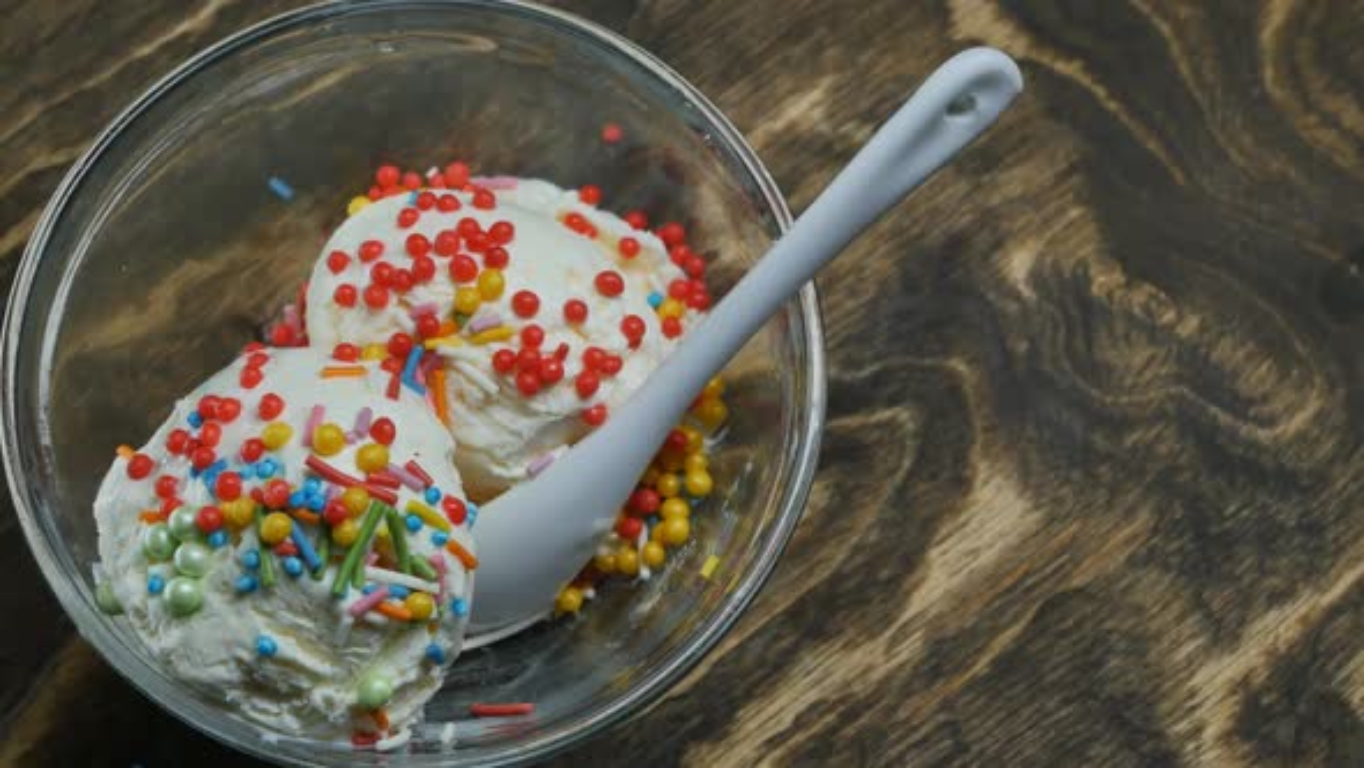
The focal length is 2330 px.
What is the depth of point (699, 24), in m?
0.401
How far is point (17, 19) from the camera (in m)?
0.392
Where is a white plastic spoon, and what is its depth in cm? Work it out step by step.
Position in the image: (641, 424)
Edges: (465, 646), (997, 54)
Size in the image = sqrt((997 - 465)**2 + (646 - 54)**2) = 796 px
True size ~ 11.7 cm
Distance from the camera = focal length * true size / size in the image = 2330 * 11.7 / 796 = 34.2 cm
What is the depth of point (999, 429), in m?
0.396
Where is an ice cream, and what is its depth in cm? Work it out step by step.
Position in the image: (509, 311)
Edges: (315, 274), (671, 343)
Size in the image = sqrt((671 - 315)**2 + (343 - 274)**2) = 363 px
True size ~ 5.5 cm
Distance from the camera = focal length * true size / size in the image = 2330 * 5.5 / 363 = 35.3 cm
